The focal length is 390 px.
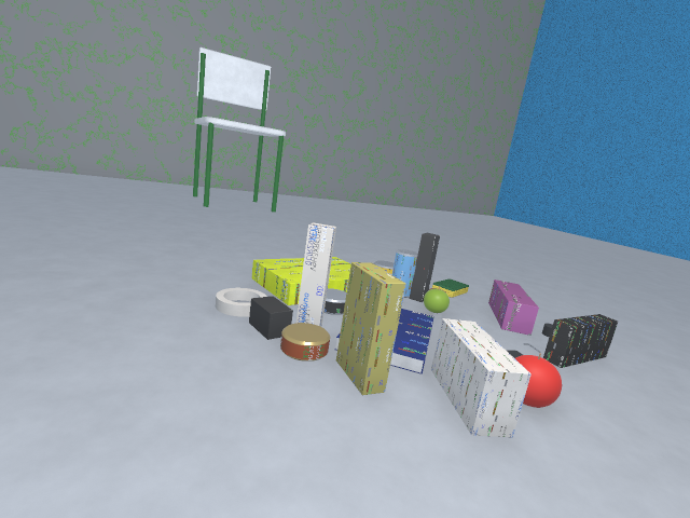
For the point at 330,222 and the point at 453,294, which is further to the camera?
the point at 330,222

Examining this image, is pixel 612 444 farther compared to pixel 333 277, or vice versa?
pixel 333 277

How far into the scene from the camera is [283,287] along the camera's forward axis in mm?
891

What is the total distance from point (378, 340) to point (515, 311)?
0.51m

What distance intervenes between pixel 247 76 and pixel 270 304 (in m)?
2.07

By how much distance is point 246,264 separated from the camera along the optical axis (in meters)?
1.14

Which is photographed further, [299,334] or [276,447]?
[299,334]

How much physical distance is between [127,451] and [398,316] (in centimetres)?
36.4

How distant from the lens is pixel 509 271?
1.62 m

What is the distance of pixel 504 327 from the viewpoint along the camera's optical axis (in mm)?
931

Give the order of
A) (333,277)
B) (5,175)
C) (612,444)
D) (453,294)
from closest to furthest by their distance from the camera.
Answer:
1. (612,444)
2. (333,277)
3. (453,294)
4. (5,175)

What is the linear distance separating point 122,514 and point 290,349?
0.33m

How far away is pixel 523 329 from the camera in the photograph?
923mm

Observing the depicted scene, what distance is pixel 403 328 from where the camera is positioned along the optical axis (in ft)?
2.56

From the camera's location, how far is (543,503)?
425 millimetres

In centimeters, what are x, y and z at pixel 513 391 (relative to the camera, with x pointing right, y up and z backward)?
(22.3, -17.5, -51.0)

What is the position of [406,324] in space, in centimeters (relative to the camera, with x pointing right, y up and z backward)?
(13.0, -13.6, -80.6)

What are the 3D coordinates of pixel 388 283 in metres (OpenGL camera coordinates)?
(0.061, -0.034, -0.537)

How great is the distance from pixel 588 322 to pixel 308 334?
1.905 ft

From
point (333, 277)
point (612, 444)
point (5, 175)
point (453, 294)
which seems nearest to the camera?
point (612, 444)

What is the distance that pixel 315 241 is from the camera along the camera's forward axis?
0.71 m

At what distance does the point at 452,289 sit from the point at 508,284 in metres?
0.15

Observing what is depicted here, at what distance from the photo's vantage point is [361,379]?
1.893ft
